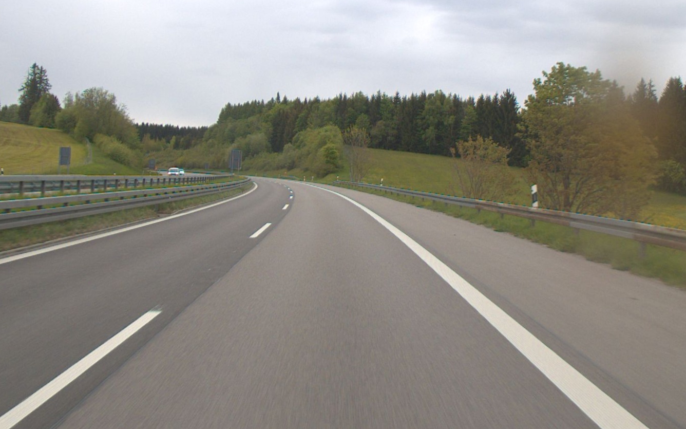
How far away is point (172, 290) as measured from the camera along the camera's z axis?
1102cm

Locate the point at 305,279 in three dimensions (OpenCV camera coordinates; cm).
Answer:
(-54, 91, 1218)

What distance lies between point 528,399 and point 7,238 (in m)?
13.6

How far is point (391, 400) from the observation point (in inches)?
227

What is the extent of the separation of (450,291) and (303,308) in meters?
2.44

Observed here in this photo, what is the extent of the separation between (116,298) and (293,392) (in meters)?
4.93

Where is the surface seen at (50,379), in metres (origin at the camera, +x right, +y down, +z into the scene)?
(-2.20, 1.18, 6.35)

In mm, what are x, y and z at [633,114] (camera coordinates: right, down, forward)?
(14335, -4689, 40417)

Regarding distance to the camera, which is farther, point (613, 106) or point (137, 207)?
point (613, 106)

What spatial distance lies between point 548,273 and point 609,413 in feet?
26.0

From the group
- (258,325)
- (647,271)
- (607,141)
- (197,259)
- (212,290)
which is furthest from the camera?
(607,141)

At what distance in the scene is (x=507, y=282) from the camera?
1183 cm

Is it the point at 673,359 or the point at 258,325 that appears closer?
the point at 673,359

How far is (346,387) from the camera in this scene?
238 inches

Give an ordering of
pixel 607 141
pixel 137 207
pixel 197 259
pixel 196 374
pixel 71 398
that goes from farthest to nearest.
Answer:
1. pixel 607 141
2. pixel 137 207
3. pixel 197 259
4. pixel 196 374
5. pixel 71 398

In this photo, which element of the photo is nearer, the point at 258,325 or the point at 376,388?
the point at 376,388

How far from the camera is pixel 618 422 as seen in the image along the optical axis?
17.5ft

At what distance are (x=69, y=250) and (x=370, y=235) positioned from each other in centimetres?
759

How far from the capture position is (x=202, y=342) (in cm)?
760

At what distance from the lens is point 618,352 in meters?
7.31

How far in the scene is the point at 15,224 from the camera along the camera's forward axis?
17.4 metres

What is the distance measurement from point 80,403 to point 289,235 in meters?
15.7

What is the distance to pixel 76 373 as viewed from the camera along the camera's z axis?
6494 mm
